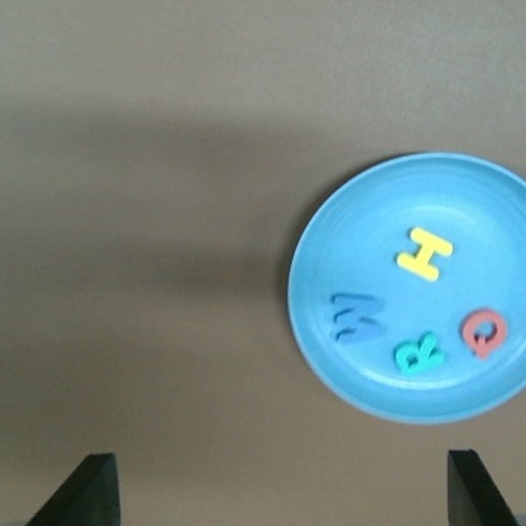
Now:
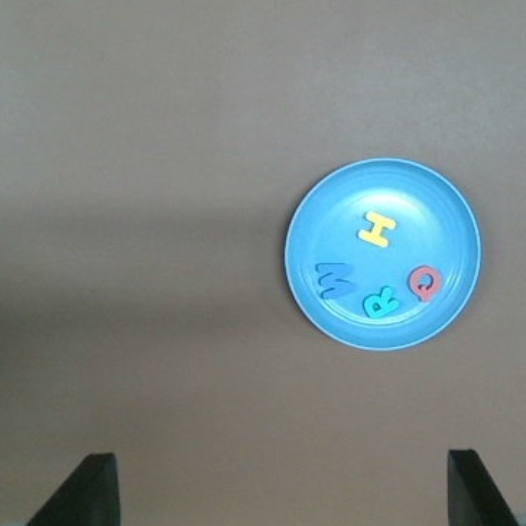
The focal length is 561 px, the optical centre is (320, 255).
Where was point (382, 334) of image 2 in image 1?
[415, 398]
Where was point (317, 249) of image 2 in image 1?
[335, 273]
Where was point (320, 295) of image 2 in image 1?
[333, 337]
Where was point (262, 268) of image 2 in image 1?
[255, 292]
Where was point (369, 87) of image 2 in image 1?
[435, 40]
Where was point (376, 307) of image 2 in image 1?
[412, 359]
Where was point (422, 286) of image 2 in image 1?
[480, 337]
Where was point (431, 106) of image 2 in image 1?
[525, 77]
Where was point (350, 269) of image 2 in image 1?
[380, 305]
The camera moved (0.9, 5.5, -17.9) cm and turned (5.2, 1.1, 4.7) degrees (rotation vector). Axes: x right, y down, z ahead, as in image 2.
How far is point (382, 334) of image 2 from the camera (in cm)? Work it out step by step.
In image 1: (415, 398)
Lens distortion: small
Corrected for the turn = (415, 398) rotated by (-5.2, -1.1, -4.7) degrees = (420, 445)
Shift in y = 445 − 334 = 111 px
Pixels from centre = 445 − 255 = 190 px
Depth = (focal length × move down − pixels from centre × move ahead) ÷ shift = (561 × 5.5 − 190 × (-17.9)) ÷ 111 = (3085.5 − (-3401)) ÷ 111 = 6486.5 ÷ 111 = 58.4 cm
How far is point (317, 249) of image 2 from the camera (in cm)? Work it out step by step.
In image 1: (335, 273)
Lens distortion: small
Corrected for the turn = (335, 273) rotated by (-5.2, -1.1, -4.7) degrees = (328, 323)
Shift in y = 323 − 249 = 74 px
Pixels from centre = 323 − 255 = 68 px
Depth = (focal length × move down − pixels from centre × move ahead) ÷ shift = (561 × 5.5 − 68 × (-17.9)) ÷ 74 = (3085.5 − (-1217.2)) ÷ 74 = 4302.7 ÷ 74 = 58.1 cm
